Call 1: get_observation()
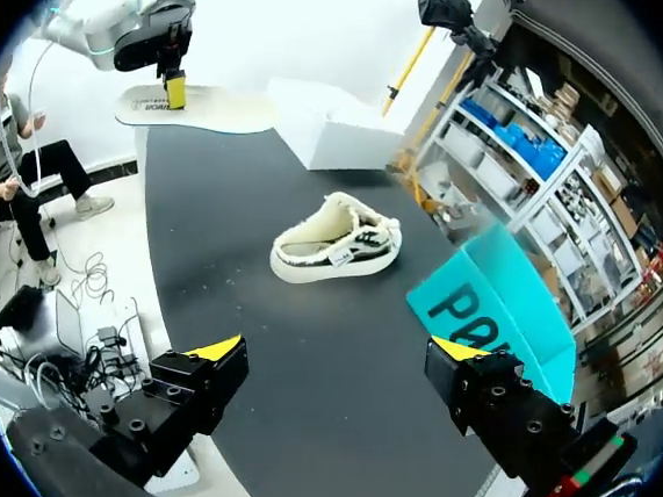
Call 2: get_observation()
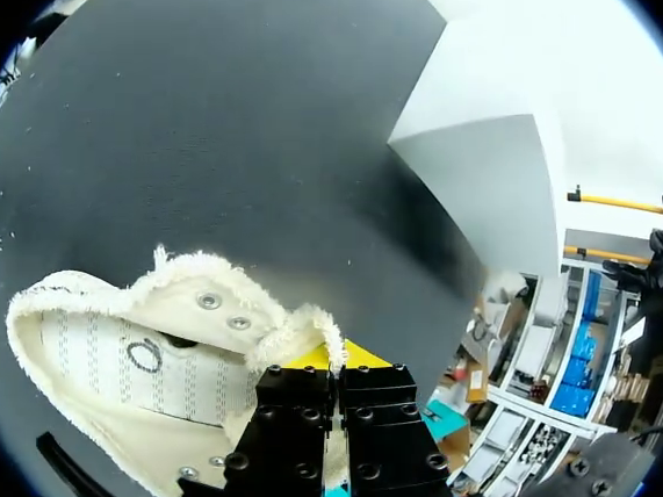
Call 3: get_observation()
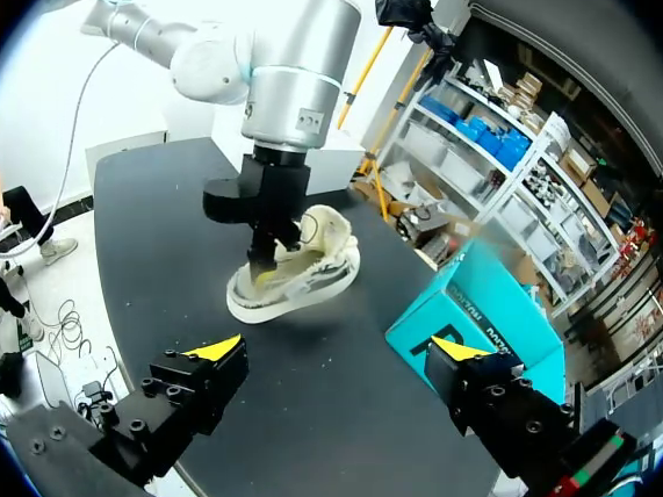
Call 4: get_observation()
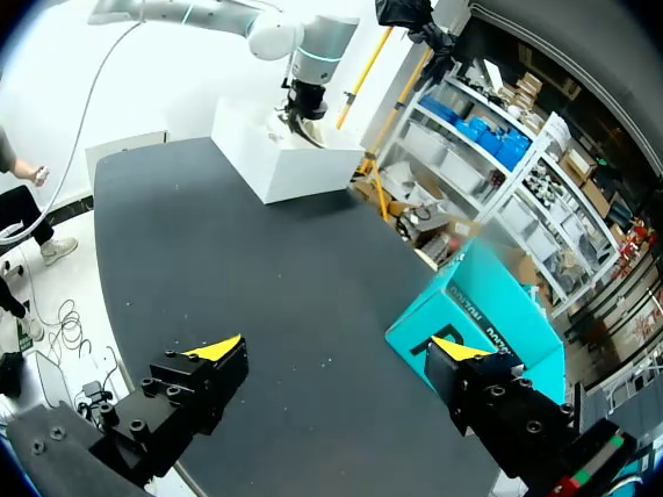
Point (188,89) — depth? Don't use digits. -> one thousand thirty-six millimetres
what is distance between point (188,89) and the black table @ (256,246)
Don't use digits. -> one thousand three hundred seventeen millimetres
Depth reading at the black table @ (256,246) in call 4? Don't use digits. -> four hundred forty-seven millimetres
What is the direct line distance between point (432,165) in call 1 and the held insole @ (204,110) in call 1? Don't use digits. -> two thousand five hundred seventy-two millimetres
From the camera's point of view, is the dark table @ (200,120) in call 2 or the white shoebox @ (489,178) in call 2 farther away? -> the white shoebox
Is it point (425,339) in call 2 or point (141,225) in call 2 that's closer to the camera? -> point (141,225) in call 2
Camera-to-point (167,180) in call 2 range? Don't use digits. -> one hundred twenty-eight millimetres
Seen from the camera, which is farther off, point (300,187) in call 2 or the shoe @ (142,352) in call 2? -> point (300,187) in call 2
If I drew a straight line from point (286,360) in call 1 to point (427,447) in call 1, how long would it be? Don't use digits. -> two hundred sixty-four millimetres
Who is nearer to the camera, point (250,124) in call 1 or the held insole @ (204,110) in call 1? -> the held insole @ (204,110) in call 1
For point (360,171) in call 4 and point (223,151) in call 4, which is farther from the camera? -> point (360,171) in call 4
